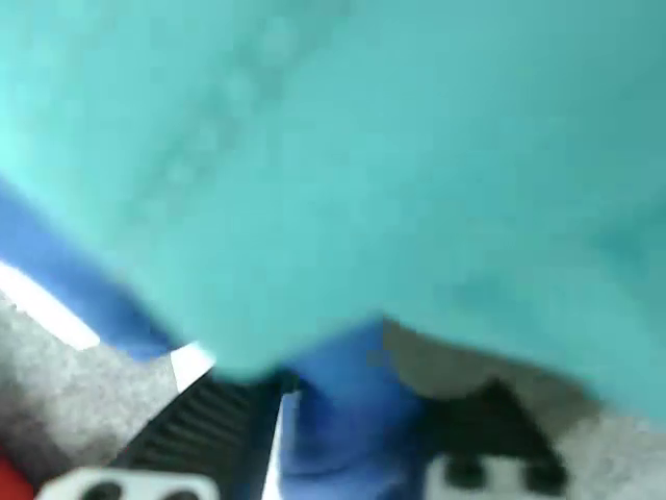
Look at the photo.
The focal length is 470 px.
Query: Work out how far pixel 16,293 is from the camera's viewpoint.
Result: about 12.9 centimeters
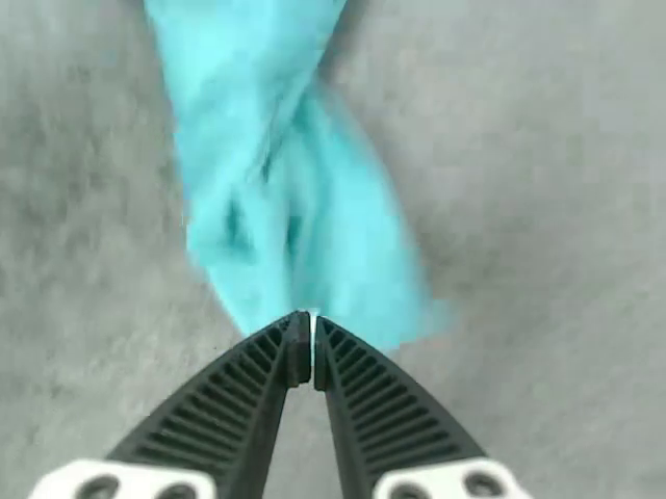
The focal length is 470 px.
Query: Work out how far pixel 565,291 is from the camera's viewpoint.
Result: about 32.0 centimeters
